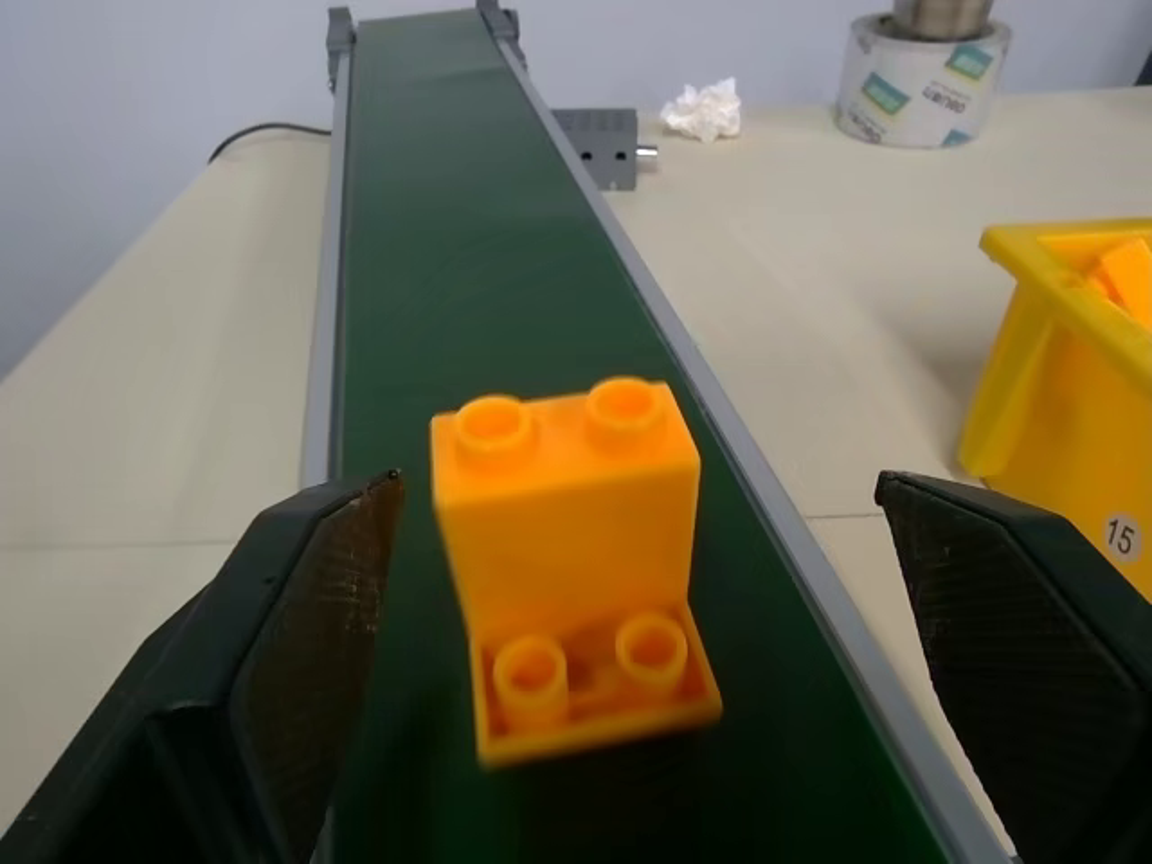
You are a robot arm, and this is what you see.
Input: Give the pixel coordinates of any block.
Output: <569, 557>
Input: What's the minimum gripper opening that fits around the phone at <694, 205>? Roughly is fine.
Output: Not in this picture
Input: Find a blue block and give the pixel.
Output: Blue block not visible
